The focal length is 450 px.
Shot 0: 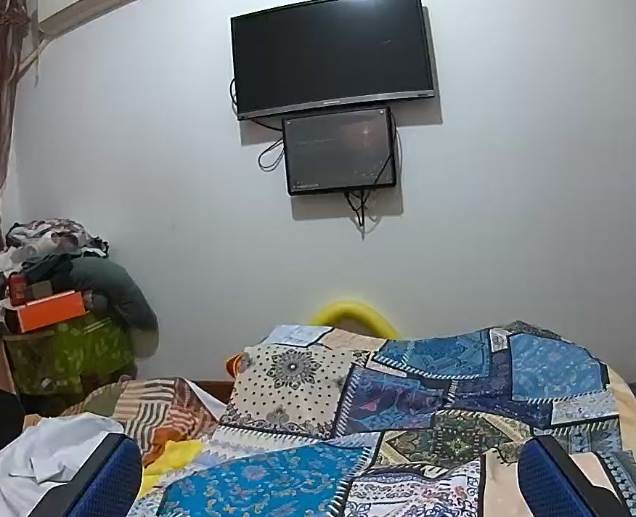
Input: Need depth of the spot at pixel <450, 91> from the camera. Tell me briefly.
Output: 152 centimetres or so.
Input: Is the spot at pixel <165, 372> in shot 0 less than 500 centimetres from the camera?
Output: Yes
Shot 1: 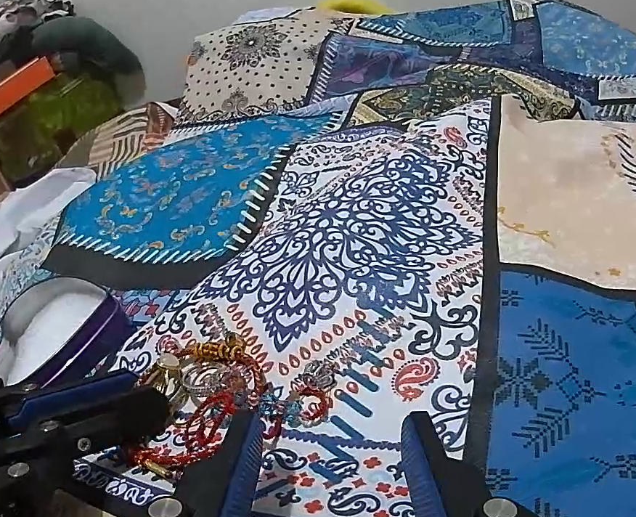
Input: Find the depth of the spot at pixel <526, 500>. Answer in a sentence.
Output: It's roughly 9 centimetres from the lens.
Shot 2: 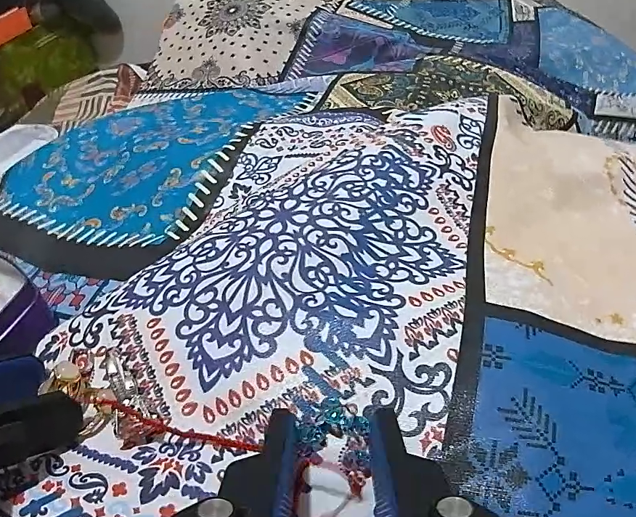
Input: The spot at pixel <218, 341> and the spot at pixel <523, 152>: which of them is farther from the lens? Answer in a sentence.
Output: That would be the spot at pixel <523, 152>.
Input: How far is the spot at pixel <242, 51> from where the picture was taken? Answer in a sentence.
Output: The spot at pixel <242, 51> sits about 55 centimetres away.
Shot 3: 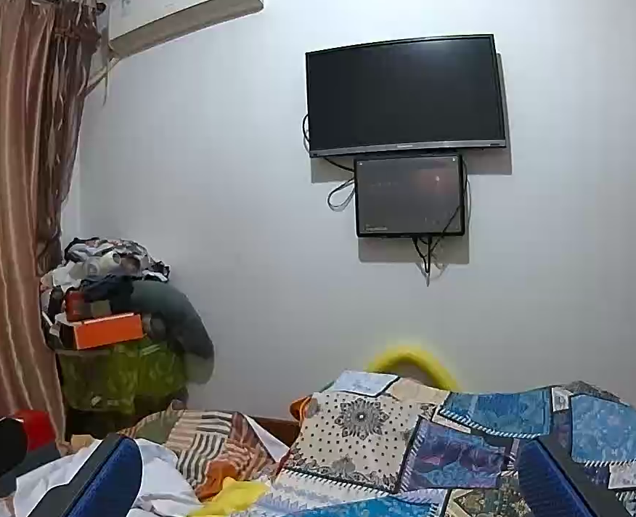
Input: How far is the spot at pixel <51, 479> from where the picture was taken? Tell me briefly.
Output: Estimated at 78 centimetres.
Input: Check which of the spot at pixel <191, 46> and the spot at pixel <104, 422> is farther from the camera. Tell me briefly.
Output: Probably the spot at pixel <191, 46>.
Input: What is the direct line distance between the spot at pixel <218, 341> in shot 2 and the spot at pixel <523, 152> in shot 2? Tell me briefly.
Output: Close to 19 centimetres.
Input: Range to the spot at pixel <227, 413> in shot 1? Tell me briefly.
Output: Looks like 15 centimetres.
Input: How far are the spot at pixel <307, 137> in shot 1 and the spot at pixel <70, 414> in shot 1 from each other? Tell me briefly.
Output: Looks like 35 centimetres.
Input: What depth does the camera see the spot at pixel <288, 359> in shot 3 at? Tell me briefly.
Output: Approximately 185 centimetres.
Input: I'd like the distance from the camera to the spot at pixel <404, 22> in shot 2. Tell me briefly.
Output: Approximately 63 centimetres.
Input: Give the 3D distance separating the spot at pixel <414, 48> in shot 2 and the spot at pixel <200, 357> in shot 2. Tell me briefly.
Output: About 58 centimetres.
